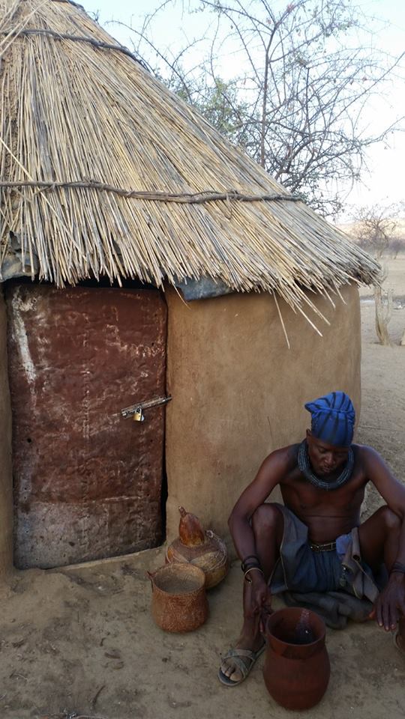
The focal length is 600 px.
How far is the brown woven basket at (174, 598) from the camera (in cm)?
281.2
